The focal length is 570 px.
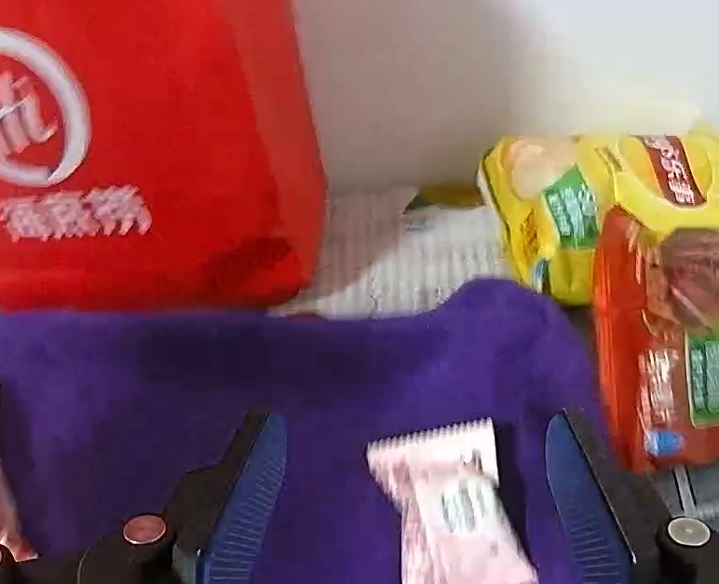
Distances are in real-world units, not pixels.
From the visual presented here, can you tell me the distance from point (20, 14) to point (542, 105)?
30.1cm

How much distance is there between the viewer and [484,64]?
12.68 inches

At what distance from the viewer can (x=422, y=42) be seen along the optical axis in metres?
0.313

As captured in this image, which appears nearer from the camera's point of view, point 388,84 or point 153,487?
point 153,487

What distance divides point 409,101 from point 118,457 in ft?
0.869

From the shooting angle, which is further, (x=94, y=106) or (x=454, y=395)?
(x=454, y=395)

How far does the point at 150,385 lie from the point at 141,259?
6.4 centimetres

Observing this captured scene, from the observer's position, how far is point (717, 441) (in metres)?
0.207

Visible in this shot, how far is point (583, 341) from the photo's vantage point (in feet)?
0.820

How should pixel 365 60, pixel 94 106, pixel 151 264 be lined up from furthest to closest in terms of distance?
1. pixel 365 60
2. pixel 151 264
3. pixel 94 106

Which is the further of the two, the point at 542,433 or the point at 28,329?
the point at 28,329

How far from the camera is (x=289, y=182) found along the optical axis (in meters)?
0.275

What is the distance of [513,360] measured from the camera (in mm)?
241

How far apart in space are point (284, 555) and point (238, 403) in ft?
0.258

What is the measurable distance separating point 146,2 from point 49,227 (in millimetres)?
141

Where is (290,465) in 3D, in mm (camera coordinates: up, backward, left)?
(-79, -253, 33)

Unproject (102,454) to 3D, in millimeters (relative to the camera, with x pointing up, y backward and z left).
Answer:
(-83, -265, 133)

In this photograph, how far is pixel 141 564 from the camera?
0.070 meters

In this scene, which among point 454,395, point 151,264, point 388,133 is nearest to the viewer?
point 454,395

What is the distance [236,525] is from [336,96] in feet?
0.982

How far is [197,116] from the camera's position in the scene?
0.705 feet

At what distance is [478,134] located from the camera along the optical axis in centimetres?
35.9

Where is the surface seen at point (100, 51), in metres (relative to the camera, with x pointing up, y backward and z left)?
(0.089, -0.189, 0.101)
